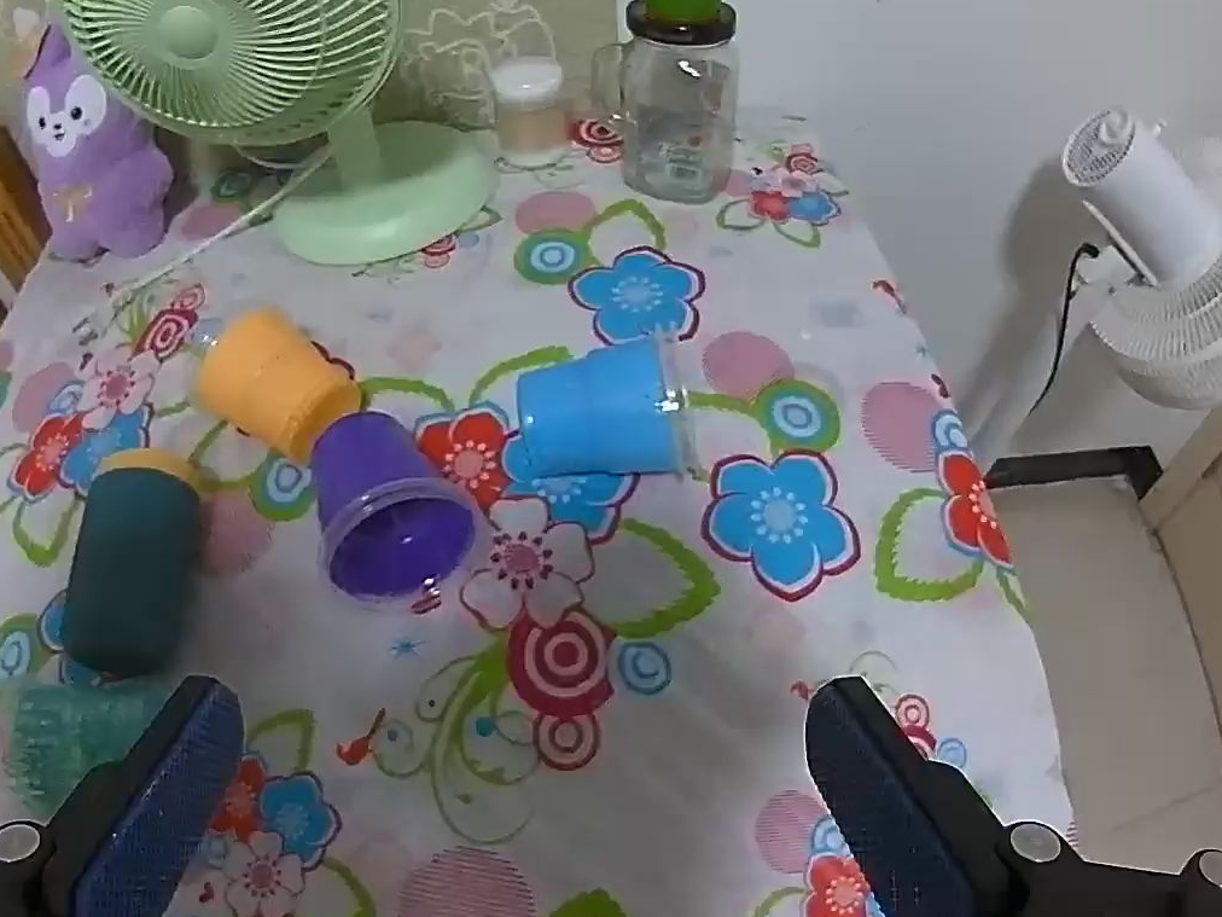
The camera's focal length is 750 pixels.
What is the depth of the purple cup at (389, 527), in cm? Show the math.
Actual size ~ 8.9 cm
Edge pixels: (314, 444), (437, 581)
Apparent size = sqrt((437 - 314)**2 + (581 - 444)**2) = 184 px
Depth = focal length * actual size / apparent size = 750 * 8.9 / 184 = 36.3 cm
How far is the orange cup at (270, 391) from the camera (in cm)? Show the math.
Actual size ~ 6.0 cm
Edge pixels: (238, 428), (312, 345)
Apparent size = sqrt((312 - 238)**2 + (428 - 345)**2) = 111 px
Depth = focal length * actual size / apparent size = 750 * 6.0 / 111 = 40.5 cm
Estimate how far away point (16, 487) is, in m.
0.427
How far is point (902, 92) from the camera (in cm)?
55.0
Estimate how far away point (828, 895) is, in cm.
25.6
